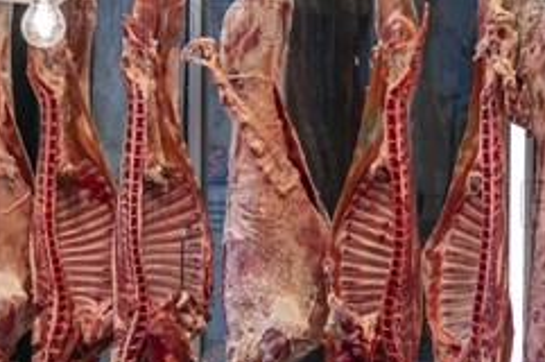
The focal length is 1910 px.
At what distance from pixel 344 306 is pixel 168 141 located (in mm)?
619

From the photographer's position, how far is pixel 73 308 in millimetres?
4632

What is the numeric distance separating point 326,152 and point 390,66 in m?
1.83

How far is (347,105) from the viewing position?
6035 millimetres

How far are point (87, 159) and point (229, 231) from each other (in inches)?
18.6

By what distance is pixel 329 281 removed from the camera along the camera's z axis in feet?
14.0

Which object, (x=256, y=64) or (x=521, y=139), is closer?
(x=256, y=64)

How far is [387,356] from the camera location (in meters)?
4.18

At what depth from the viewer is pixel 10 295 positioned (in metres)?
4.68

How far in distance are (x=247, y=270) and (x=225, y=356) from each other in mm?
251

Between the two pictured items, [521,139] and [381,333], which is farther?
[521,139]

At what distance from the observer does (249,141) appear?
4.35 meters

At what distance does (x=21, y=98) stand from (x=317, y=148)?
954mm

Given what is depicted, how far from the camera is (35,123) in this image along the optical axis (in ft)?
20.2

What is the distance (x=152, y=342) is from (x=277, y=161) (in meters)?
0.53

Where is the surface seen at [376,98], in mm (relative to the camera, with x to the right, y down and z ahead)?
(231, -183, 4245)

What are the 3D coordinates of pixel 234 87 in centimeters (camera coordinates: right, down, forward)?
(-9, -21, 439)

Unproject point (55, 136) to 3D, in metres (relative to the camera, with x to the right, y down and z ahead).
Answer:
(-0.52, -0.11, 4.58)

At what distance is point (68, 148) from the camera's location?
4.63 m

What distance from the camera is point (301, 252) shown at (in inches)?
171

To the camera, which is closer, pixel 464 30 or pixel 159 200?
pixel 159 200
